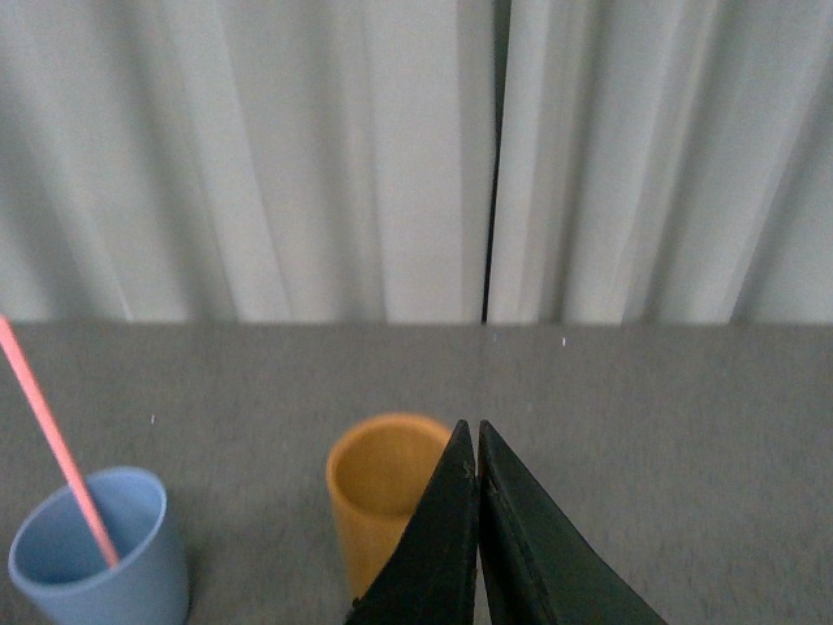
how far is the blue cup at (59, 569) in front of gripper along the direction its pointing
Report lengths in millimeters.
115
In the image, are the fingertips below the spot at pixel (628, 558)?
no
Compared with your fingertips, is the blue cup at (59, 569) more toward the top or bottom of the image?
bottom
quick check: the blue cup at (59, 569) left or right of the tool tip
left
